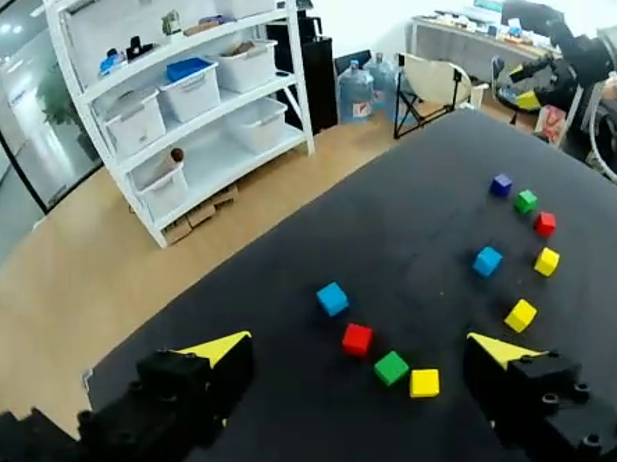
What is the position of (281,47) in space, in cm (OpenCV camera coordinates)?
(-20.8, -110.8, 153.0)

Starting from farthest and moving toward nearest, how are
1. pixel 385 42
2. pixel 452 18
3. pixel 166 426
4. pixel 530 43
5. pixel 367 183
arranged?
pixel 385 42, pixel 452 18, pixel 530 43, pixel 367 183, pixel 166 426

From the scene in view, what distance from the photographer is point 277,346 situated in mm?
378

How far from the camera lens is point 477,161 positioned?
22.15 inches

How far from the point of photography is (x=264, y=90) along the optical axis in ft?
4.720

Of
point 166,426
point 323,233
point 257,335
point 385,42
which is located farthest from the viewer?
point 385,42

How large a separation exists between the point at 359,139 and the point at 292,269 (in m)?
1.669

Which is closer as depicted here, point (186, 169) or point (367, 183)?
point (367, 183)

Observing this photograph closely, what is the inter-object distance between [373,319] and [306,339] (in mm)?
95

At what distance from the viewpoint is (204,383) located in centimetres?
7.4

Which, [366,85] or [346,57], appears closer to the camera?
[366,85]

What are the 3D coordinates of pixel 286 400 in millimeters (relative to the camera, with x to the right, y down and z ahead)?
(-35, 213, 326)

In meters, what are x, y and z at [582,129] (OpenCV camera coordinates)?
(2.226, -0.876, 1.507)

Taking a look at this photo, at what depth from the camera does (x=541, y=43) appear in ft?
4.273

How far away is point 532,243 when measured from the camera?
40.1 centimetres

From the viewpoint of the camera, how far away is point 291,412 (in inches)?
12.38

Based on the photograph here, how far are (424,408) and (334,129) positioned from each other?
2.008 metres

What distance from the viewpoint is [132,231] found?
1.693m

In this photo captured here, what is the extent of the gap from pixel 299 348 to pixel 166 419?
0.335 m

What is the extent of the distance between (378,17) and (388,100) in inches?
32.71

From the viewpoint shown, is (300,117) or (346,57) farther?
(346,57)

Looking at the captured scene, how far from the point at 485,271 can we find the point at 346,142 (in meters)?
1.683

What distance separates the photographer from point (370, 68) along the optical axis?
195.0 cm
